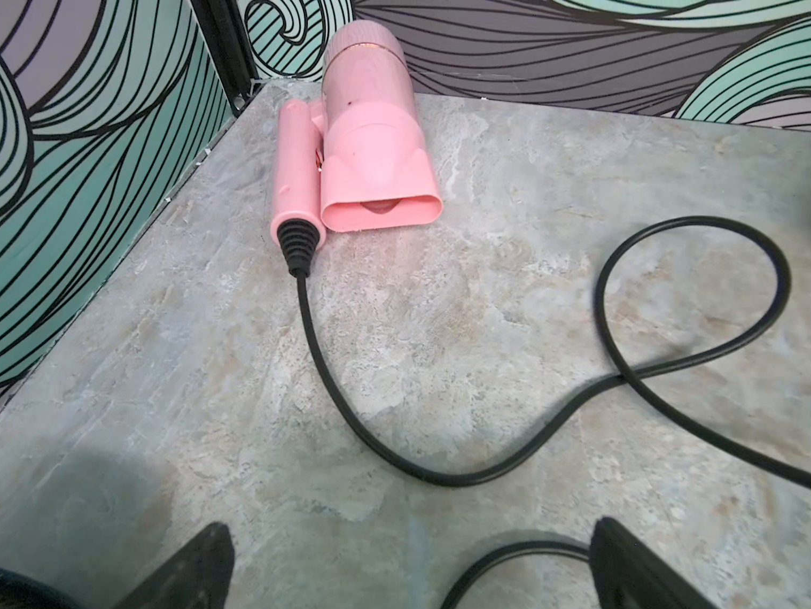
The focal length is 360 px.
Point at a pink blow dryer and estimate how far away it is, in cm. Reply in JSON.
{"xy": [350, 183], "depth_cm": 20.9}
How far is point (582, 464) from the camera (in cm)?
16.7
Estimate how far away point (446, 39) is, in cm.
34.3
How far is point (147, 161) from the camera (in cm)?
31.9
